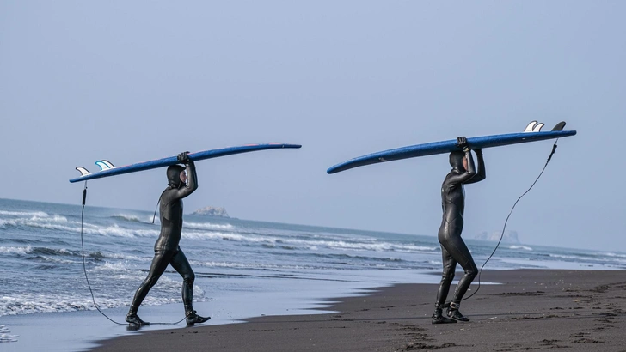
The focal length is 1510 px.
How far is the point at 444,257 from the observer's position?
1706cm

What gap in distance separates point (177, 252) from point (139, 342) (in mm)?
3062

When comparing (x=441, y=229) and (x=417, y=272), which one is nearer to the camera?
(x=441, y=229)

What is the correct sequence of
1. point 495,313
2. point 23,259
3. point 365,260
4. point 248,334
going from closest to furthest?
point 248,334 → point 495,313 → point 23,259 → point 365,260

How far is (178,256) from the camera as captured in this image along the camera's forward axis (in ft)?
59.3

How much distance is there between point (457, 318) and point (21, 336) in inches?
190

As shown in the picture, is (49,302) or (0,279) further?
(0,279)

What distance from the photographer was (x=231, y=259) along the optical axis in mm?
48000

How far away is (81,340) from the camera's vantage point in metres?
15.3

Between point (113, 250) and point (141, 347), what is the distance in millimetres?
31548

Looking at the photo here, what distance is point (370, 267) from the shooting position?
50406mm

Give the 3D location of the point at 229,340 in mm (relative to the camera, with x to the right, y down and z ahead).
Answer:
(-836, 1643, 15109)

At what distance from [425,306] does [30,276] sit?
8.01 metres

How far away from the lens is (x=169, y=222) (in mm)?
17828

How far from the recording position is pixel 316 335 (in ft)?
51.6

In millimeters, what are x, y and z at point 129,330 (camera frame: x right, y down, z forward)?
(-2036, 1721, 16797)

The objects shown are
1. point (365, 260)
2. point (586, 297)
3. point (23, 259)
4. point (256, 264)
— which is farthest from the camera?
point (365, 260)

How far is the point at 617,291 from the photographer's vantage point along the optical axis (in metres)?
28.1

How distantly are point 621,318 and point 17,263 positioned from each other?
1821 centimetres

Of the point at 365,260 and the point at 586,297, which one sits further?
the point at 365,260

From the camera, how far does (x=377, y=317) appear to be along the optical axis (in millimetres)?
19594

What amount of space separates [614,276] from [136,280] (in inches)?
820

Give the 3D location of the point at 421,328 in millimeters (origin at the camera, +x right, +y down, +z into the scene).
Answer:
(1153, 1619, 16062)
